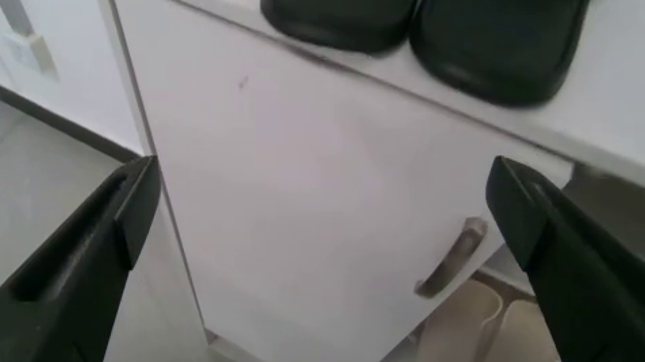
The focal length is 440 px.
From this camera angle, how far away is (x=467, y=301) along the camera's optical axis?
0.630 m

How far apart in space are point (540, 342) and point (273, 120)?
1.716ft

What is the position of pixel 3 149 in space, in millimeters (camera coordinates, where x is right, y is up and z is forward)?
(-812, 82, 1074)

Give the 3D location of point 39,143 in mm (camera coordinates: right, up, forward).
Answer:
(-727, 96, 1094)

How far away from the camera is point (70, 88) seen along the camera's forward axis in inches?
37.83

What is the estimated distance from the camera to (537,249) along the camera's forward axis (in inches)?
4.27

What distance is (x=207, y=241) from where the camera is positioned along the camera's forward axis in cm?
48.4

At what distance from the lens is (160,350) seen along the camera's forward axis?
35.16 inches

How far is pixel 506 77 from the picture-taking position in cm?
21.4

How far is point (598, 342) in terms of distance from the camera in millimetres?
85

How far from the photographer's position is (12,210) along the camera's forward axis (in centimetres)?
100.1

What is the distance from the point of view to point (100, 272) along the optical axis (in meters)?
0.090

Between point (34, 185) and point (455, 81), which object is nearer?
point (455, 81)

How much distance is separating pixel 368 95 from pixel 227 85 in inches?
3.75

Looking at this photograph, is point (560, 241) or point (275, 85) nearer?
point (560, 241)

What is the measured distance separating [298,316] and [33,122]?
0.994 m

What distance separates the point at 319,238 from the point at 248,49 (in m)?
0.178

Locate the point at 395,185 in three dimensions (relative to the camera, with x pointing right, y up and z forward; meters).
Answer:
(0.047, -0.003, 0.289)

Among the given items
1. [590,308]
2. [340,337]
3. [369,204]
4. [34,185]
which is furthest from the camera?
[34,185]

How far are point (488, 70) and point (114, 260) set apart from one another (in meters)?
0.185

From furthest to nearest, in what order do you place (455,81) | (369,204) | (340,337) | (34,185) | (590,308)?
(34,185) → (340,337) → (369,204) → (455,81) → (590,308)

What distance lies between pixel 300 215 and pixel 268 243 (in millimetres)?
80
